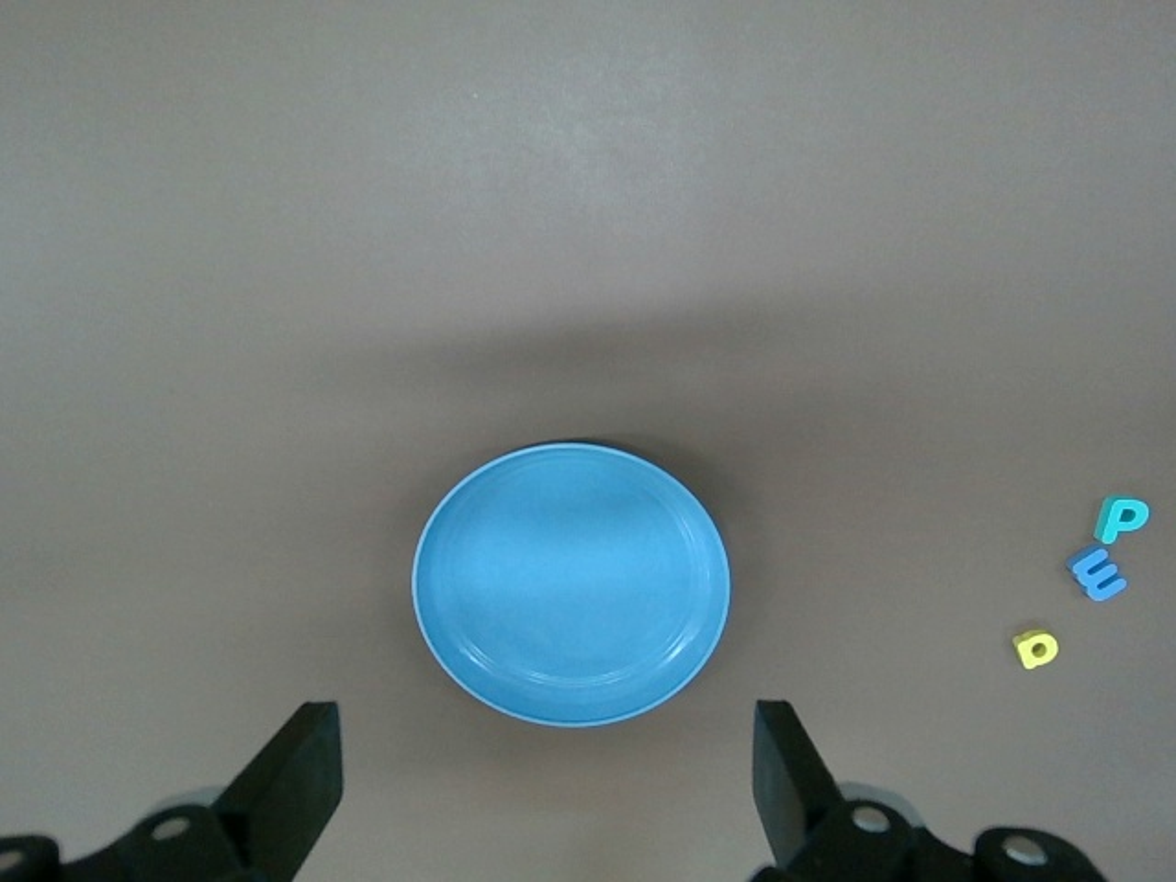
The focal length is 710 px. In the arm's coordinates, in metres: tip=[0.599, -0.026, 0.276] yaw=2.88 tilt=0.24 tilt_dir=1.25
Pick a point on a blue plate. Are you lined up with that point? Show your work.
Blue plate: at (574, 577)
Going straight down, the gripper lands at: (581, 399)
Offset right in the picture ~ -0.008 m
Offset up in the picture ~ -0.117 m
Picture right, in the arm's axes = (cos(yaw), sin(yaw)) = (cos(2.88), sin(2.88)) = (-0.966, 0.259)
Picture up, in the arm's axes = (-sin(yaw), cos(yaw)) = (-0.259, -0.966)
Move = offset right * picture right + offset up * picture up = -0.008 * (-0.966, 0.259) + (-0.117) * (-0.259, -0.966) = (0.038, 0.111) m
Target = tip + move = (0.599, -0.026) + (0.038, 0.111) = (0.637, 0.085) m
Length of the move = sqrt(0.038**2 + 0.111**2) = 0.117 m
Lined up (within 0.02 m)? 0.117 >= 0.02, so no
